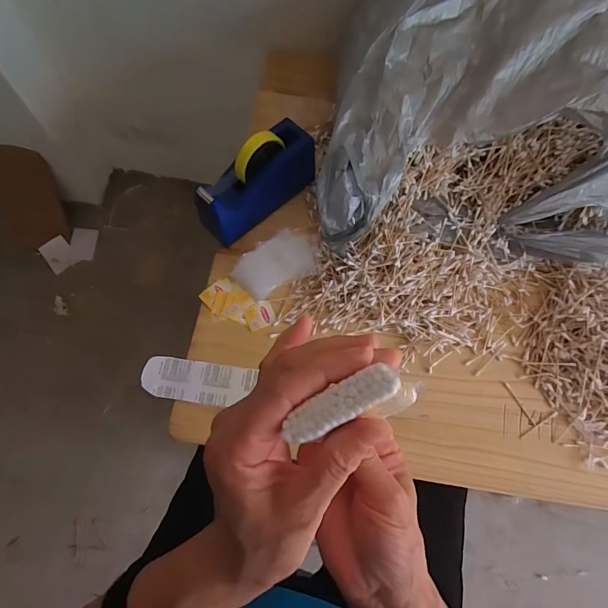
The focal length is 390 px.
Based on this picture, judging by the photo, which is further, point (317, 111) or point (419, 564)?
point (317, 111)

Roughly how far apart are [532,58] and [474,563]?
1.009m

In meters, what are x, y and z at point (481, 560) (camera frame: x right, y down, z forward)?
(0.413, 0.596, 0.903)

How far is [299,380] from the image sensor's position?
177 millimetres

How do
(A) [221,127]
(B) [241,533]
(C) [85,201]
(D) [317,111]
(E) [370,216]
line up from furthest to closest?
(A) [221,127], (C) [85,201], (D) [317,111], (E) [370,216], (B) [241,533]

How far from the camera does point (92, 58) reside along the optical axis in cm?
91.2

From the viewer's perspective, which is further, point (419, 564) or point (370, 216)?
point (370, 216)

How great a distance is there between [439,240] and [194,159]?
3.055 feet

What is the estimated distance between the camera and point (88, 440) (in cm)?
146.3

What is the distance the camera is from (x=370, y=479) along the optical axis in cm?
23.3

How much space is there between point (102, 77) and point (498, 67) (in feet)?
2.957

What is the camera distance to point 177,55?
3.408 ft

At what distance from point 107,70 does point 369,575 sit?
3.791 ft

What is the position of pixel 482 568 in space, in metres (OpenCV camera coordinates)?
(0.413, 0.612, 0.898)

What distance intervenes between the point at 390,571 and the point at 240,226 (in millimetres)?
491

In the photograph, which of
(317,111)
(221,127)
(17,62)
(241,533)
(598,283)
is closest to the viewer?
(241,533)

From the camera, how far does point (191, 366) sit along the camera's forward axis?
0.558 m

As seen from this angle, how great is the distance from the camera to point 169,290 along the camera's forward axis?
46.77 inches

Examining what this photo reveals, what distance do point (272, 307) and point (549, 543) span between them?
0.887 metres

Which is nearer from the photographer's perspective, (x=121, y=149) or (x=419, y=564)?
(x=419, y=564)

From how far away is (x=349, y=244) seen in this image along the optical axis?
1.964ft

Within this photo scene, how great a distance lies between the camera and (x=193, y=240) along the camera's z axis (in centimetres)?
119.0

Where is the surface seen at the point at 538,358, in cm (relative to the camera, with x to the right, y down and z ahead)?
(34.3, 8.0, 56.8)
